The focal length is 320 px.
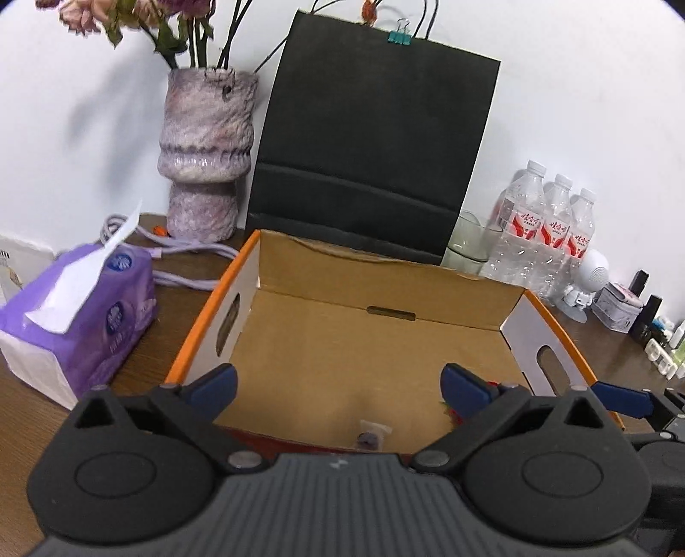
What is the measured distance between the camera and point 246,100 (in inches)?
13.66

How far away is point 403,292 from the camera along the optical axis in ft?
1.221

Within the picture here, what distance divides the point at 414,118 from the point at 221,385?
34.5 centimetres

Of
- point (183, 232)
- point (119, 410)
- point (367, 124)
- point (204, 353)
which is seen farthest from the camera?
point (183, 232)

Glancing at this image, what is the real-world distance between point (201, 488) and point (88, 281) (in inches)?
6.93

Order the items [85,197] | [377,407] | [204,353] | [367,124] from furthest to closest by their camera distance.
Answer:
[85,197]
[367,124]
[377,407]
[204,353]

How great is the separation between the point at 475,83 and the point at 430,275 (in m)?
0.240

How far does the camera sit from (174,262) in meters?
0.371

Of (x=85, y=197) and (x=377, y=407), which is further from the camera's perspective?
(x=85, y=197)

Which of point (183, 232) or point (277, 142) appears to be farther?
point (183, 232)

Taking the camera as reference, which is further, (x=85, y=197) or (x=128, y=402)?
(x=85, y=197)

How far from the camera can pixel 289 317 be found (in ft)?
1.091

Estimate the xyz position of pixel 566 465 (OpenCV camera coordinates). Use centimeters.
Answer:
(4.7, 3.7, 4.6)

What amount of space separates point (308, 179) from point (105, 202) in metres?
0.459

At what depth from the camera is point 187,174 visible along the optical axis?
0.353 metres

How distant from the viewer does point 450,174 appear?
0.351 m

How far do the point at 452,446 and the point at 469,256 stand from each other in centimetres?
44.2

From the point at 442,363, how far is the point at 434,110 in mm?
287

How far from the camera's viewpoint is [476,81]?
0.292m

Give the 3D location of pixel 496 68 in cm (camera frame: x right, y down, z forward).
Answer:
(18.3, -25.5, 27.5)

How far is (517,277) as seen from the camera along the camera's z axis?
0.500 meters

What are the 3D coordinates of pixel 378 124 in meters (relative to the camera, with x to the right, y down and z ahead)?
(0.046, -0.191, 0.338)

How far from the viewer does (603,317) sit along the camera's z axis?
1.705 ft
